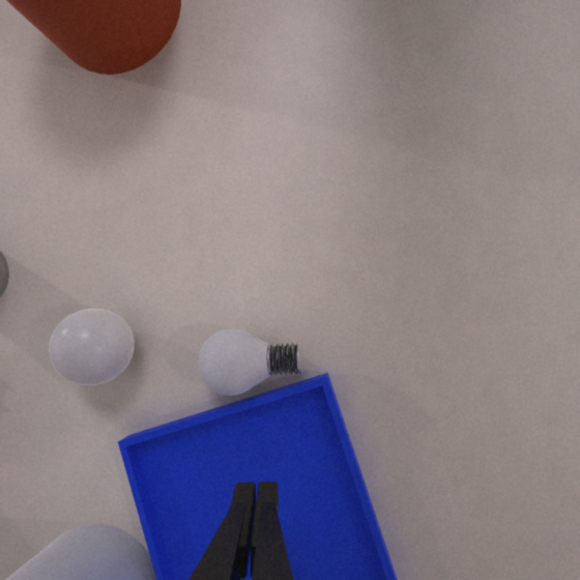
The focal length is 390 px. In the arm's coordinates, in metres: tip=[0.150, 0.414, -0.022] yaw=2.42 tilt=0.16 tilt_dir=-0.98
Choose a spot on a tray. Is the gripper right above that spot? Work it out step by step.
Tray: pixel (258, 447)
Going straight down, the gripper lands at: (285, 433)
Gap right in the image ≈ -0.015 m
Gap up in the image ≈ -0.010 m
Image right, in the arm's axes = (cos(yaw), sin(yaw)) = (cos(2.42), sin(2.42)) = (-0.751, 0.661)
Image up, in the arm's axes = (-sin(yaw), cos(yaw)) = (-0.661, -0.751)
Move = gap right × image right + gap up × image up = -0.015 × (-0.751, 0.661) + (-0.010) × (-0.661, -0.751) = (0.018, -0.002) m
New position = tip + move = (0.150, 0.414) + (0.018, -0.002) = (0.168, 0.412) m
Distance to move = √(0.018² + (-0.002)²) = 0.018 m
Lined up (within 0.02 m)? 0.018 < 0.02, so yes
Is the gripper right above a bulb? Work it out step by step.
Bulb: pixel (244, 360)
Going straight down, the gripper lands at: (285, 433)
Gap right in the image ≈ -0.016 m
Gap up in the image ≈ 0.044 m
Image right, in the arm's axes = (cos(yaw), sin(yaw)) = (cos(2.42), sin(2.42)) = (-0.751, 0.661)
Image up, in the arm's axes = (-sin(yaw), cos(yaw)) = (-0.661, -0.751)
Move = gap right × image right + gap up × image up = -0.016 × (-0.751, 0.661) + 0.044 × (-0.661, -0.751) = (-0.017, -0.044) m
New position = tip + move = (0.150, 0.414) + (-0.017, -0.044) = (0.133, 0.370) m
Distance to move = √((-0.017)² + (-0.044)²) = 0.047 m
Lined up (within 0.02 m)? 0.047 ≥ 0.02, so no
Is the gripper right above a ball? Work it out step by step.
Ball: pixel (91, 347)
Going straight down, the gripper lands at: (285, 433)
Gap right in the image ≈ -0.095 m
Gap up in the image ≈ 0.051 m
Image right, in the arm's axes = (cos(yaw), sin(yaw)) = (cos(2.42), sin(2.42)) = (-0.751, 0.661)
Image up, in the arm's axes = (-sin(yaw), cos(yaw)) = (-0.661, -0.751)
Move = gap right × image right + gap up × image up = -0.095 × (-0.751, 0.661) + 0.051 × (-0.661, -0.751) = (0.038, -0.101) m
New position = tip + move = (0.150, 0.414) + (0.038, -0.101) = (0.188, 0.313) m
Distance to move = √(0.038² + (-0.101)²) = 0.108 m
Lined up (within 0.02 m)? 0.108 ≥ 0.02, so no
